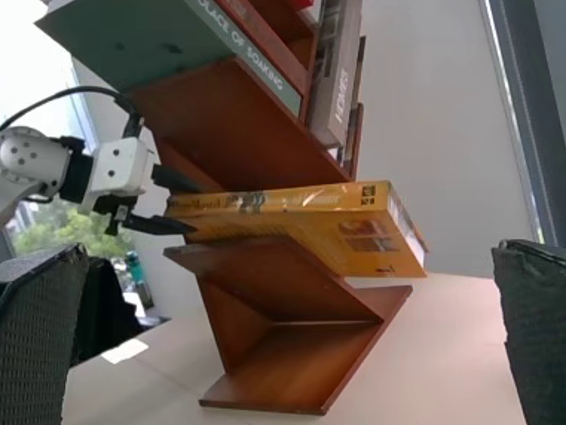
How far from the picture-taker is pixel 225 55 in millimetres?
532

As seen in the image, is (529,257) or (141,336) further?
(141,336)

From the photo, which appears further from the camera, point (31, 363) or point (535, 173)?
point (535, 173)

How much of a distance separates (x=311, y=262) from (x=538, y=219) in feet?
1.423

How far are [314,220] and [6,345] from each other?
454mm

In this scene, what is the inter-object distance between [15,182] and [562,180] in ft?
2.336

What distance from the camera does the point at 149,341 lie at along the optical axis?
35.98 inches

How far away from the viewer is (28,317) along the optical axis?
0.247ft

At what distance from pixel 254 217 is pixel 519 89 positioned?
496mm

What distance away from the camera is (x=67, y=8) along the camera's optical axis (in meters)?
0.508

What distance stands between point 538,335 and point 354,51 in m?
0.609

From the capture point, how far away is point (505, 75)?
0.842 meters

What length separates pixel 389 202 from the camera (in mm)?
490

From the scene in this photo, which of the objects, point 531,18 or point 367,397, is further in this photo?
point 531,18

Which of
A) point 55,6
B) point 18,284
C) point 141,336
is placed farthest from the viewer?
point 141,336

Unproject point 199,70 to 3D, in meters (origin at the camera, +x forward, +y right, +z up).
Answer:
(0.548, -0.079, 0.134)

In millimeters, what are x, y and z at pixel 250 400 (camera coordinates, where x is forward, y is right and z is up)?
(607, -34, -193)

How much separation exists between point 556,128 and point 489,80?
112 mm

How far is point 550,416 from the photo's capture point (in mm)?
86

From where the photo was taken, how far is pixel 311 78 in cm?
61.7

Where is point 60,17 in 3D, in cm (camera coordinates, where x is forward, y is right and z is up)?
(51.7, -20.4, 17.9)

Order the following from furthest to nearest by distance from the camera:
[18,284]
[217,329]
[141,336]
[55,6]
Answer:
[141,336] > [217,329] > [55,6] > [18,284]

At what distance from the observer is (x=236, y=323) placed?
2.319 ft
